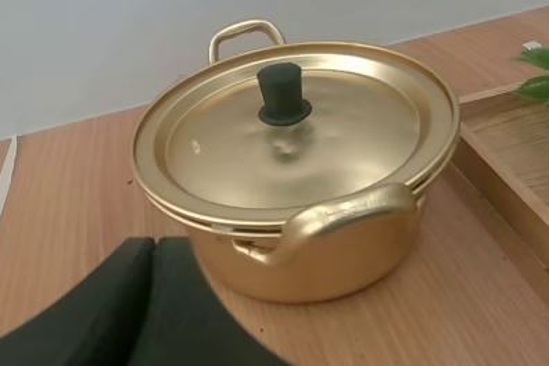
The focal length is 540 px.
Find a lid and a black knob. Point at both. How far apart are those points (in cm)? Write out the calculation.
Lid: at (236, 150), depth ≈ 27.4 cm
Black knob: at (286, 108), depth ≈ 27.9 cm
Gap in the image plane ≈ 3.4 cm
Depth gap = 27.9 - 27.4 = 0.5 cm
Total distance = √(gap in the image plane² + depth gap²) = √(3.4² + 0.5²) = 3.4 cm
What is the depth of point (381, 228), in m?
0.240
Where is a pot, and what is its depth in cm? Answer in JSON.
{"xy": [295, 157], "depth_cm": 25.8}
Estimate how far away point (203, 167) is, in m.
0.271
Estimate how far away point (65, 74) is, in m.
0.480
